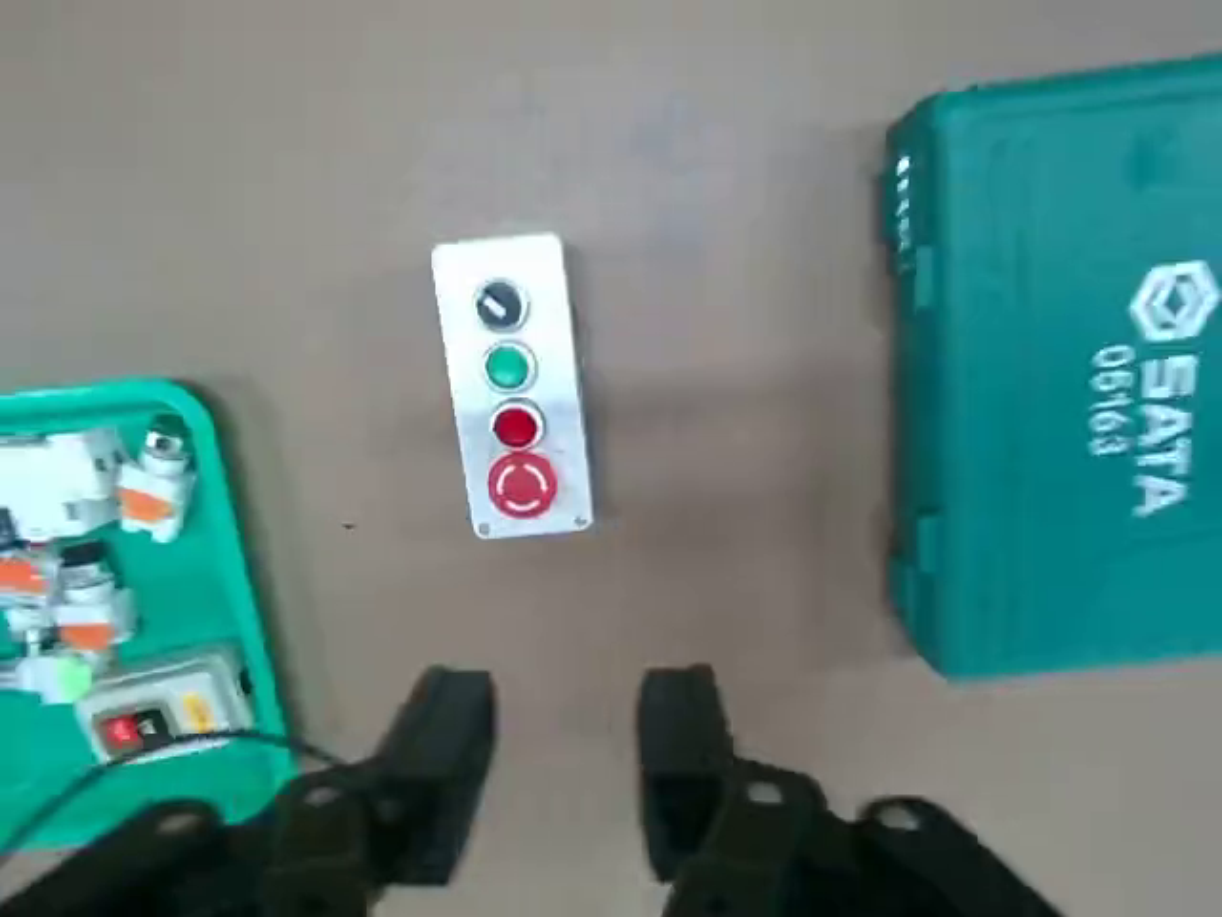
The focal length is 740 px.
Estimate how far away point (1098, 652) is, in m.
0.449
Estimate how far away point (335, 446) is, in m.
0.497
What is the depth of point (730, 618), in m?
0.526
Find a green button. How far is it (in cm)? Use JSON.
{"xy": [506, 363], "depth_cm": 40.6}
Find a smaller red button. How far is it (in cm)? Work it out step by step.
Pixel: (520, 421)
Endpoints: (493, 425), (541, 425)
Size in the image = 541 - 493 = 48 px
Actual size: about 2.7 cm
Depth = focal length * actual size / size in the image = 740 * 2.7 / 48 = 41.6 cm
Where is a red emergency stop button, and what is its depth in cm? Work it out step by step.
Pixel: (524, 476)
Endpoints: (489, 486), (556, 486)
Size in the image = 556 - 489 = 67 px
Actual size: about 3.7 cm
Depth = focal length * actual size / size in the image = 740 * 3.7 / 67 = 40.9 cm
